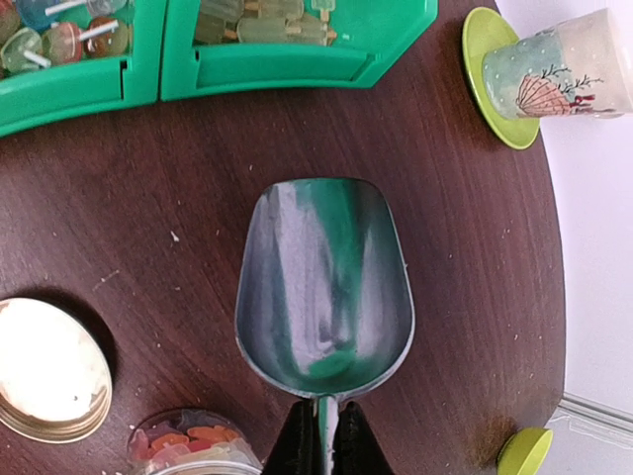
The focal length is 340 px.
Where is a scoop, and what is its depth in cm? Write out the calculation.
Position in the image: (326, 322)
Opposite edges: (236, 326), (413, 326)
Size in pixels = 413 - 236 = 177 px
Real size: about 5.8 cm
Distance from the camera = focal length * real size / size in pixels = 340 * 5.8 / 177 = 11.1 cm
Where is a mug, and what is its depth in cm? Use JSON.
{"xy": [572, 69], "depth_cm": 19.1}
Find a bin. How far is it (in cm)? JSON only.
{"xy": [377, 30], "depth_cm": 15.7}
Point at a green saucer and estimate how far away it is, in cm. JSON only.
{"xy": [489, 32], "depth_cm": 27.2}
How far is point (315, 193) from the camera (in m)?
0.14
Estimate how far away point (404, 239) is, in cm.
23.9
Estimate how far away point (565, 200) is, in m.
0.38
